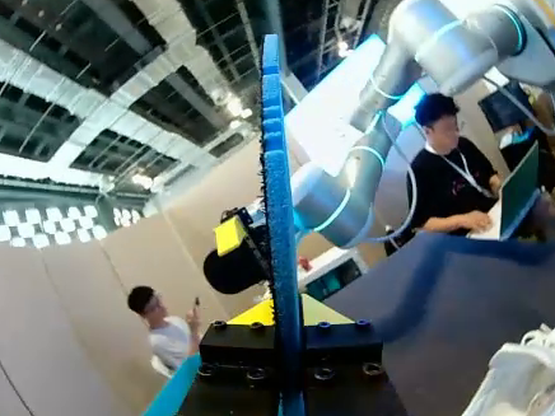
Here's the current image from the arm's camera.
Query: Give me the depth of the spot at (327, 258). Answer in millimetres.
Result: Approx. 1887 millimetres
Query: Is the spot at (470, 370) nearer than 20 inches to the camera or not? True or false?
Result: True
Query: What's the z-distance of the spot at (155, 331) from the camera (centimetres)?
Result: Approx. 151.4 centimetres
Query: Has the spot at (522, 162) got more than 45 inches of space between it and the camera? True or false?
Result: False
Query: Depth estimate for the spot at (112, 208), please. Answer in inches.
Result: Approx. 255.4 inches
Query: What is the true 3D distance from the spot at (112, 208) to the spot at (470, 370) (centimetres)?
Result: Approx. 789.8 centimetres
